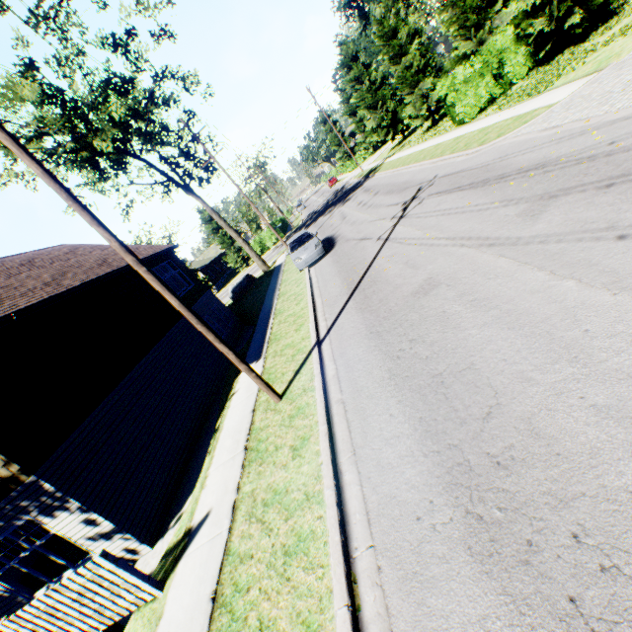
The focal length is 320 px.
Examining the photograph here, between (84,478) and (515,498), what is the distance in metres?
9.59

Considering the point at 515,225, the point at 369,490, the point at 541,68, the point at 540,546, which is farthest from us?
the point at 541,68

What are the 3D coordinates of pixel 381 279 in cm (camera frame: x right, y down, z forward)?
(193, -106, 930)

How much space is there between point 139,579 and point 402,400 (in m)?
5.04

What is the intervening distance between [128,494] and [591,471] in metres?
10.2

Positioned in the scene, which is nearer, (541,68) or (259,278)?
(541,68)

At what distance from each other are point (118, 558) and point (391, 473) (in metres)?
4.52

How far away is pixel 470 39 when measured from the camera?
23.1m

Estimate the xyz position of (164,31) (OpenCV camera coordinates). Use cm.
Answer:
(-941, -1768, 1961)

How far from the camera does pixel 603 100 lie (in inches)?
333

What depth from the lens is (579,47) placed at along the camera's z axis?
15.1 metres

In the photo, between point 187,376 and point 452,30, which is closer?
point 187,376

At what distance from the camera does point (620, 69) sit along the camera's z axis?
9359 mm

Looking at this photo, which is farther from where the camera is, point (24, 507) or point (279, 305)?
point (279, 305)

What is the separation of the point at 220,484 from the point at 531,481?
219 inches

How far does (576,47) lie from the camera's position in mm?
15273

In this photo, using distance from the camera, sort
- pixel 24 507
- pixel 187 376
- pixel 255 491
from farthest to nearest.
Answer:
pixel 187 376, pixel 24 507, pixel 255 491

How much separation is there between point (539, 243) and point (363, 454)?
189 inches

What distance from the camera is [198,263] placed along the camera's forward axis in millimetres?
58375

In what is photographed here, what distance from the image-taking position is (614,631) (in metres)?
2.07

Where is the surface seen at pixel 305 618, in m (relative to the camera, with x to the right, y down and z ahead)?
(-0.11, 3.17, 3.31)

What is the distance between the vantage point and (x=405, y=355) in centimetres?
578

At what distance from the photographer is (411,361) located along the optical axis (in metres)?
5.54
